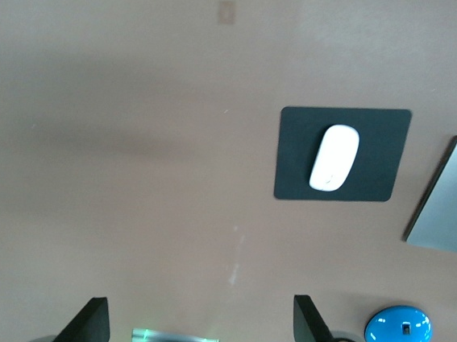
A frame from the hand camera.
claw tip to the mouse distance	15.6 inches
